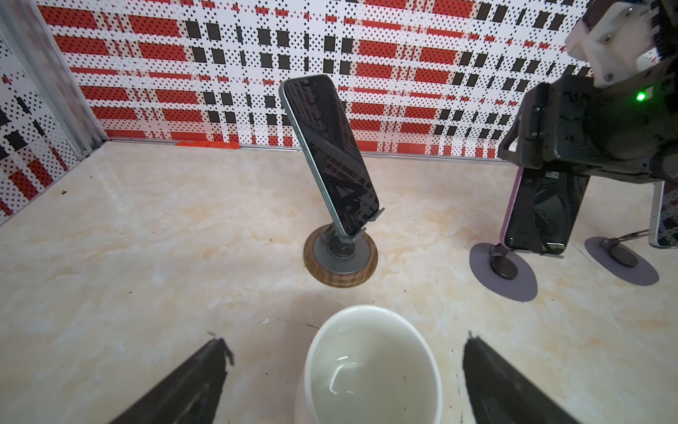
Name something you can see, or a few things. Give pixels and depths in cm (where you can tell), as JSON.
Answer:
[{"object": "white cup", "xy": [372, 372]}, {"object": "purple-edged phone", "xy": [542, 211], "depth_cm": 25.7}, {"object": "round wood-rimmed stand", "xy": [340, 261], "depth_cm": 29.6}, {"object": "flat grey oval stand", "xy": [501, 271], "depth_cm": 31.8}, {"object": "green-edged phone", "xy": [330, 153], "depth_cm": 24.1}]

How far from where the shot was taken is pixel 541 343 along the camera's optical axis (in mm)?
259

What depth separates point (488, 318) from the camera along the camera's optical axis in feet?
0.899

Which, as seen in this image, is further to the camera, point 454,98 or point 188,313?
point 454,98

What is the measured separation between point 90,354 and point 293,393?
177mm

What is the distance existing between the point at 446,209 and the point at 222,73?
44.9cm

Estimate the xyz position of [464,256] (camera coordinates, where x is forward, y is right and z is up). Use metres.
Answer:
(0.335, 0.171, -0.057)

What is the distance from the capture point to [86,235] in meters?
0.304

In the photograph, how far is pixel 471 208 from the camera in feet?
1.355

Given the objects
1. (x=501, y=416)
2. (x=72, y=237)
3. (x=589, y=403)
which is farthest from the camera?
(x=72, y=237)

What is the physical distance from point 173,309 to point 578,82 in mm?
406

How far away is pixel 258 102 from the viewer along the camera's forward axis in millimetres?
488

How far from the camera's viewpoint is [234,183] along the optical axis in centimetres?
40.1

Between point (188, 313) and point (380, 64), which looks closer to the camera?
point (188, 313)

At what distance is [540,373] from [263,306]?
279 mm

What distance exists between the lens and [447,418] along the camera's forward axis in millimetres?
206

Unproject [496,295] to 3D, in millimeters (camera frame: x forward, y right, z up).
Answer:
(296, 190, -94)

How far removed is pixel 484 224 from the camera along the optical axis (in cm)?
38.7
